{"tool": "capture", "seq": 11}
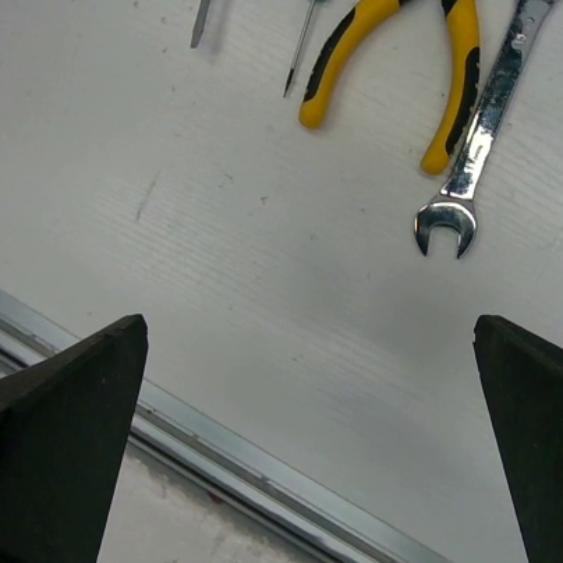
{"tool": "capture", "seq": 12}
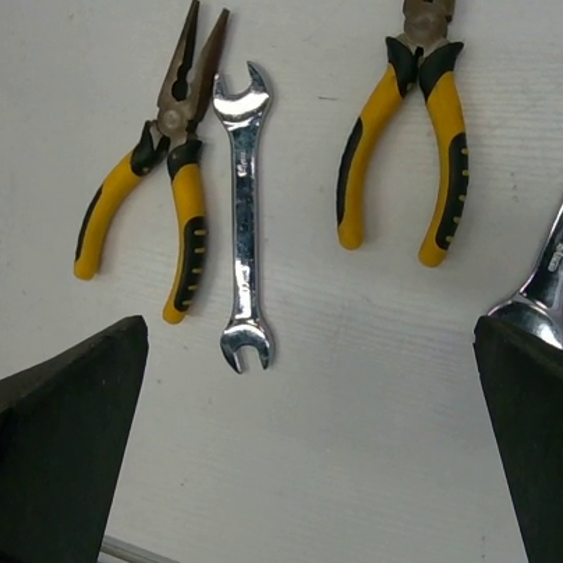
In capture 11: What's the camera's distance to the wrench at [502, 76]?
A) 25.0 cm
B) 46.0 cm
A
